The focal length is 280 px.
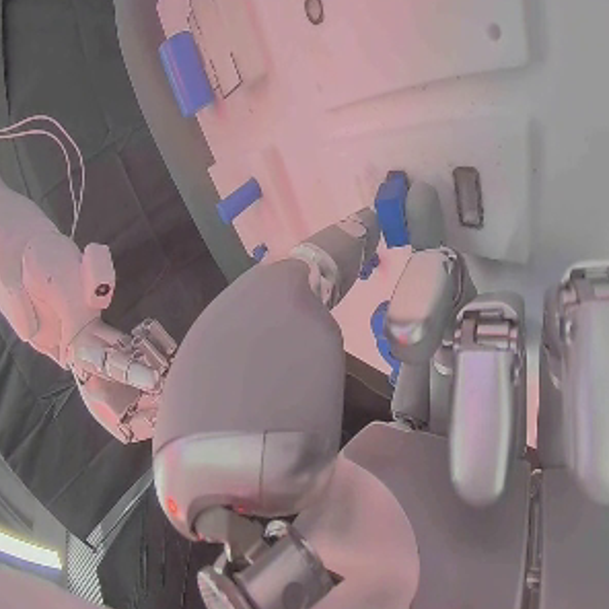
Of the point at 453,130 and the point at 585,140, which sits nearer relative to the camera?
the point at 585,140

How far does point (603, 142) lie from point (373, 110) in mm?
99

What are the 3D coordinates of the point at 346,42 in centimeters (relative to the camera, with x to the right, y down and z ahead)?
(1.3, -9.0, 9.9)

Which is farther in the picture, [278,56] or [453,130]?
[278,56]

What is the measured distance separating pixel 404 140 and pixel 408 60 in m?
0.031

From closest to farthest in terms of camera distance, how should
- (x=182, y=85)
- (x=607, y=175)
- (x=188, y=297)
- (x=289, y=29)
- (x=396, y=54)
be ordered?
(x=607, y=175)
(x=396, y=54)
(x=289, y=29)
(x=182, y=85)
(x=188, y=297)

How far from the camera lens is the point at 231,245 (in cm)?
51.7

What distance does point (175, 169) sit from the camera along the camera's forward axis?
1.802 ft

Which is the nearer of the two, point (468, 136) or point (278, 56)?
point (468, 136)

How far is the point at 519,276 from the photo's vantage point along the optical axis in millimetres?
104

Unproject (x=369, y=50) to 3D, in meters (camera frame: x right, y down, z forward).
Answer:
(0.022, -0.083, 0.093)

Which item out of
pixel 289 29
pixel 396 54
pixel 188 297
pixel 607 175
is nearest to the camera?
pixel 607 175

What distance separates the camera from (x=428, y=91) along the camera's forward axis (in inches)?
3.54

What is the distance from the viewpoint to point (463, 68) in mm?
69

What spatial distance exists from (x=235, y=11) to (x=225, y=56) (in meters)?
0.025

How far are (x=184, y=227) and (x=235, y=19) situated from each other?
1152 millimetres

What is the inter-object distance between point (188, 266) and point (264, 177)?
1137mm

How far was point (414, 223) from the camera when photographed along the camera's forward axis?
0.353ft

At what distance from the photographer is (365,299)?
23.8 cm

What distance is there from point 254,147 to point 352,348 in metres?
0.213

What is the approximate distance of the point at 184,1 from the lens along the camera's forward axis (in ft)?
0.616

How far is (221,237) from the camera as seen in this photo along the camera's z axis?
545 millimetres

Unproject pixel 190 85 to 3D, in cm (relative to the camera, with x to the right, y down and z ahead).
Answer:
(-11.2, -15.0, 21.8)
